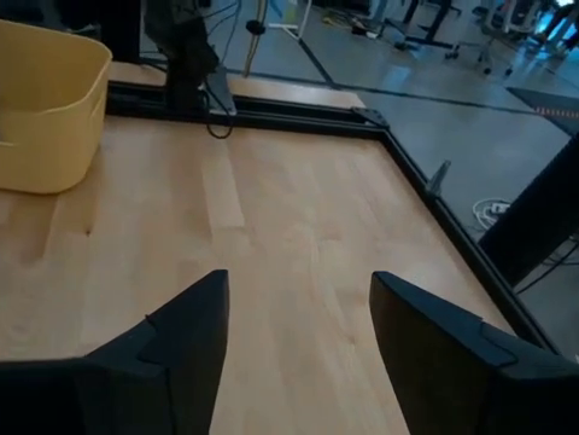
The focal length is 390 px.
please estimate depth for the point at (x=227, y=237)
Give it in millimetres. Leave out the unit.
452
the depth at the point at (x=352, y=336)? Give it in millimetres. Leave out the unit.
403
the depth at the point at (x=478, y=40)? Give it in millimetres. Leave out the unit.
4492
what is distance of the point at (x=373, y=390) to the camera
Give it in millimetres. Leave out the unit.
367
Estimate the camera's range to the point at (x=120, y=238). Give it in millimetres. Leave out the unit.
406
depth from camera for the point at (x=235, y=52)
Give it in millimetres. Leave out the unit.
2613
